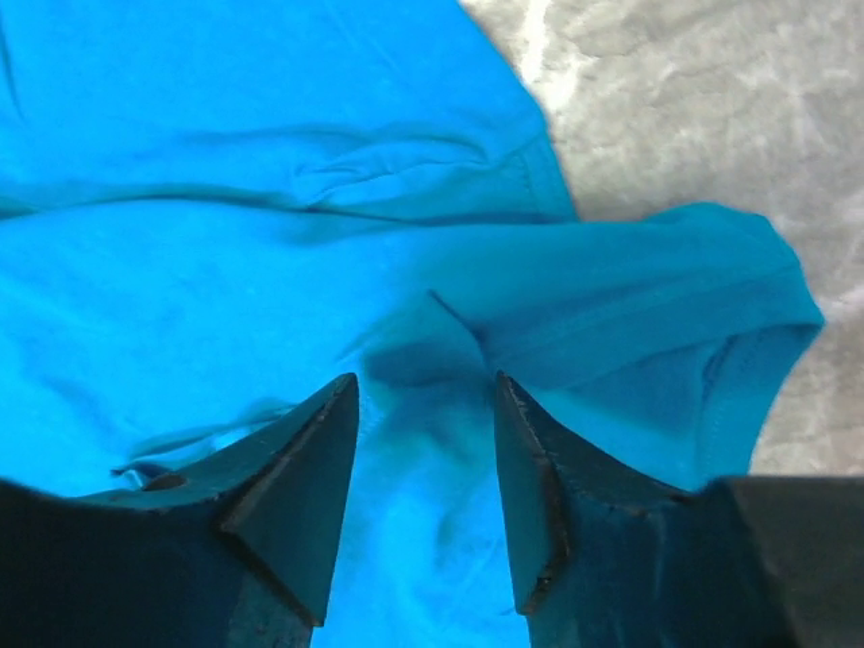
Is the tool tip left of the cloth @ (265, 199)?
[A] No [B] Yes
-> A
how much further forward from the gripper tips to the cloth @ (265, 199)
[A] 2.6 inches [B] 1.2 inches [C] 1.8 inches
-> C
